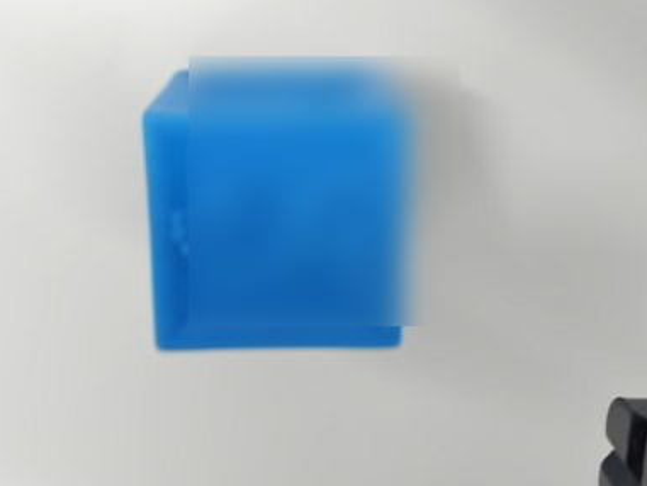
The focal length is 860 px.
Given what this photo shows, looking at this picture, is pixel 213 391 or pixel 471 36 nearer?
pixel 471 36

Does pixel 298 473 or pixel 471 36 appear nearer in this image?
pixel 471 36

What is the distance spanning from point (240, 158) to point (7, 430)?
129mm

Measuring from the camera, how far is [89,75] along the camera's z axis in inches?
8.63

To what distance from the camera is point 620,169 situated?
0.23m

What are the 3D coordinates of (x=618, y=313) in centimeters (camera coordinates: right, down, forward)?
(8.2, 1.9, 24.6)

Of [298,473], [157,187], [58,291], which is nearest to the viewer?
[157,187]

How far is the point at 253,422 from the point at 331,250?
0.09 meters

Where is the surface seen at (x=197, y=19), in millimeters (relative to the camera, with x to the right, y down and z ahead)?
(-32, -57, 215)

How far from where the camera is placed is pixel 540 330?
24.7 centimetres

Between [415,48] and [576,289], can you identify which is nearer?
[415,48]

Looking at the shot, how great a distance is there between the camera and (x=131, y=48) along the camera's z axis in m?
0.22

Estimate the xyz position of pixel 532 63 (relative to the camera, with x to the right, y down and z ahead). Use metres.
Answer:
(0.054, -0.046, 0.222)

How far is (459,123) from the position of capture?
0.23 metres

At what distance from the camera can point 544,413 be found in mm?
256

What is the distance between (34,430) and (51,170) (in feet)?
0.26

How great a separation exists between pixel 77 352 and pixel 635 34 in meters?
0.17

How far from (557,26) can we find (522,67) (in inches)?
0.52

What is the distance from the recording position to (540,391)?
9.99 inches

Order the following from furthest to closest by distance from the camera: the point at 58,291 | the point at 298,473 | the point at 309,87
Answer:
the point at 298,473, the point at 58,291, the point at 309,87

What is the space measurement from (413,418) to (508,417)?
0.03 metres

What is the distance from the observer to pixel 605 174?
23.3cm

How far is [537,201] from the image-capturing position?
23.4cm
